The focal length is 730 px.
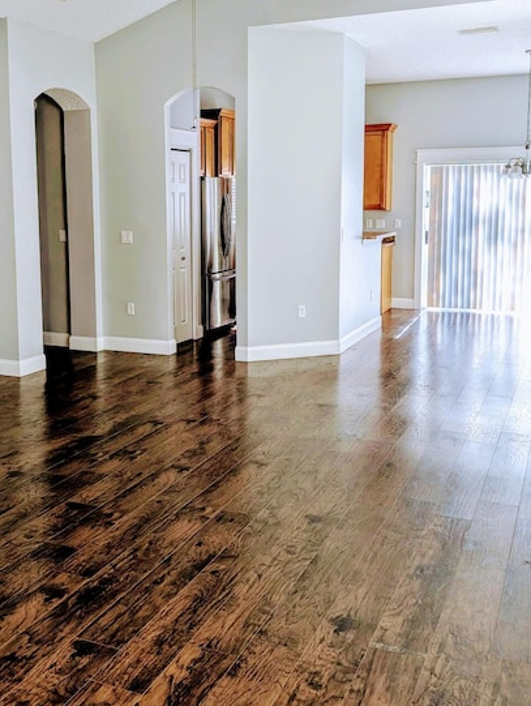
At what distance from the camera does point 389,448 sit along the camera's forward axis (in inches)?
176

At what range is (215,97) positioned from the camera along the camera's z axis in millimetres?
8092

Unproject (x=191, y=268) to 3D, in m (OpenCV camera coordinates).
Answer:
(-0.77, -0.88, 7.52)

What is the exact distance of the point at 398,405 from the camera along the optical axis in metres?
5.36

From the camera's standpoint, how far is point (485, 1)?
5380 mm

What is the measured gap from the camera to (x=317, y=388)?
581 centimetres

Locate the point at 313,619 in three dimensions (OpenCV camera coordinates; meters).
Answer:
(0.17, 0.93, 2.70)

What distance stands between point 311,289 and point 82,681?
4.81 metres

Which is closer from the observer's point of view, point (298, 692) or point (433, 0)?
point (298, 692)

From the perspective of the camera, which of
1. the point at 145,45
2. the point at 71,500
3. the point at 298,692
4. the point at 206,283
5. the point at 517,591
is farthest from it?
the point at 206,283

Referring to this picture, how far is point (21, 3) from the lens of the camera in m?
5.47

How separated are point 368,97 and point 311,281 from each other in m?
3.89

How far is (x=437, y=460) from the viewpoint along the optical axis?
14.1 feet

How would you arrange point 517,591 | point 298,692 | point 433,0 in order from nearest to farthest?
point 298,692 → point 517,591 → point 433,0

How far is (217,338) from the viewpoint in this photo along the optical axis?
7.90 metres

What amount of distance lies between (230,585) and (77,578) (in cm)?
60

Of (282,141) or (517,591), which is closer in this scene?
(517,591)

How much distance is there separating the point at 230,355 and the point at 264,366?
1.89 feet

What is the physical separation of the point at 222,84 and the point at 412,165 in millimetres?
3836

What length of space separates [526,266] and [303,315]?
3833 millimetres

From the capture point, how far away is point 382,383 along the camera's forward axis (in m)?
5.96

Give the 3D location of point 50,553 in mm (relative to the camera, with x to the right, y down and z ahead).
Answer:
(-911, 844, 3131)

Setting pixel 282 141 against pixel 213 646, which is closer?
pixel 213 646
